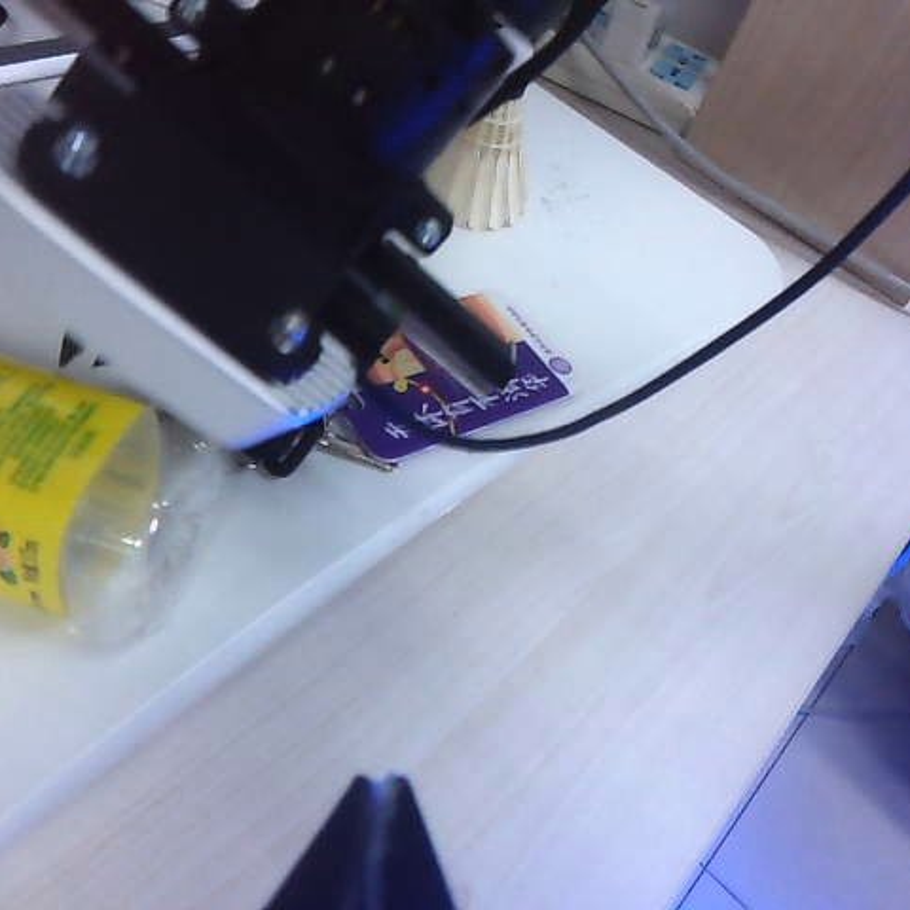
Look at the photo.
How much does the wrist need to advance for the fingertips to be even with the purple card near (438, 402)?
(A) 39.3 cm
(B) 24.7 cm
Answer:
B
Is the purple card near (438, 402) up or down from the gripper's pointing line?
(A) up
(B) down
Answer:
B
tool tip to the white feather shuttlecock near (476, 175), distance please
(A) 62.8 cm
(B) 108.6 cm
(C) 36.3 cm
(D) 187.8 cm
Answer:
C
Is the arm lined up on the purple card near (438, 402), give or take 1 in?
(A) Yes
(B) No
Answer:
B
